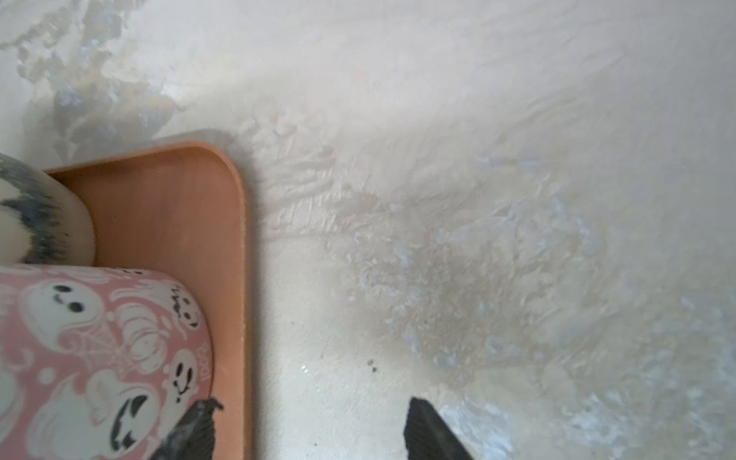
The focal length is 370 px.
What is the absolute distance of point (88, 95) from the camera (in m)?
0.207

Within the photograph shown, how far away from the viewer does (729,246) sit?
13.7 centimetres

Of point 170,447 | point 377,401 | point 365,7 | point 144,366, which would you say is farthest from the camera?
point 365,7

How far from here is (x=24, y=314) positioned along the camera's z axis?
0.300 feet

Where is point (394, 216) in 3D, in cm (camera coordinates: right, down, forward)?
(1.0, -0.5, 15.9)

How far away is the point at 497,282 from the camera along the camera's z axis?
148mm

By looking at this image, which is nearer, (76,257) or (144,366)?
(144,366)

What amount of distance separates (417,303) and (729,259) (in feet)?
0.319

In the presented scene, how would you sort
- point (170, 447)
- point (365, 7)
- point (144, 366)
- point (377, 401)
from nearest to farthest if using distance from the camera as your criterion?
point (170, 447)
point (144, 366)
point (377, 401)
point (365, 7)

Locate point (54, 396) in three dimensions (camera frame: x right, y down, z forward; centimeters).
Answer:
(-8.7, 4.4, 9.1)

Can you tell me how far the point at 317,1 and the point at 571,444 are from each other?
0.665ft

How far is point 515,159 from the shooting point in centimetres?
15.2

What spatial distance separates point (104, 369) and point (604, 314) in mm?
168

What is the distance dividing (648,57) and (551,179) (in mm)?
52

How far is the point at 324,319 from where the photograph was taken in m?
0.159

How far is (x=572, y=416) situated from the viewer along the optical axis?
0.139m

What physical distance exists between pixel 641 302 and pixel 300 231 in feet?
0.413

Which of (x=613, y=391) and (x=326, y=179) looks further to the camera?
(x=326, y=179)

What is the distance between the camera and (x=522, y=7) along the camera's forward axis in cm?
15.9

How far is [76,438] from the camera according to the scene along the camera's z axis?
9.7cm

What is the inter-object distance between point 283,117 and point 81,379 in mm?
129

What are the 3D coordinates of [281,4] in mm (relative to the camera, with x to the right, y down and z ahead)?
(-46, -111, 184)

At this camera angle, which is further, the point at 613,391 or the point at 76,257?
the point at 76,257
